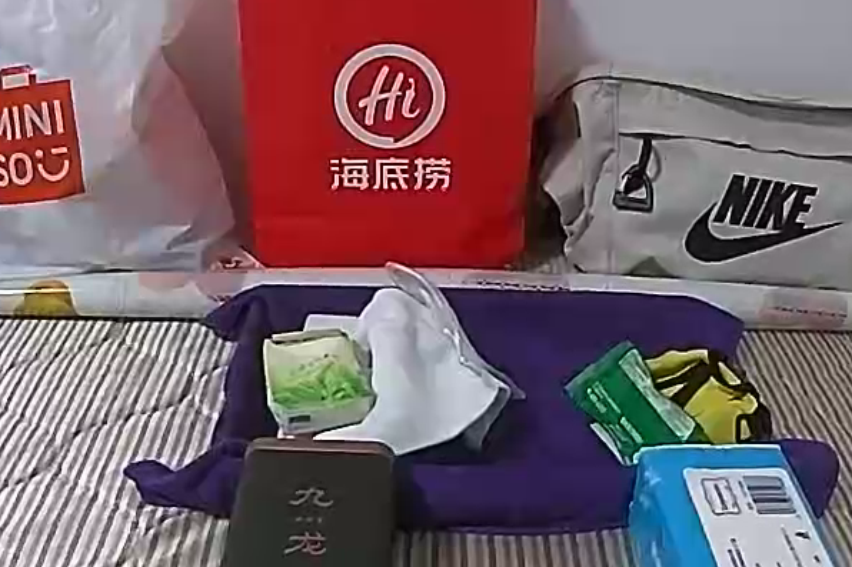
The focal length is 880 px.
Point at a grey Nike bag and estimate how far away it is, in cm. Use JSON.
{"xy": [742, 197], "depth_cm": 66.8}
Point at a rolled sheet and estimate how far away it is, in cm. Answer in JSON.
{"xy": [821, 304], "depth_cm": 66.7}
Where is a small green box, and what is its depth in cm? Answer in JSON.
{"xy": [316, 379], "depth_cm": 51.5}
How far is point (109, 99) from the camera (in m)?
0.599
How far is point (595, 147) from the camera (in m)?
0.701
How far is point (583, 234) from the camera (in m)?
0.719
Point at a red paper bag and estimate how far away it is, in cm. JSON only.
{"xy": [388, 104], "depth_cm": 66.4}
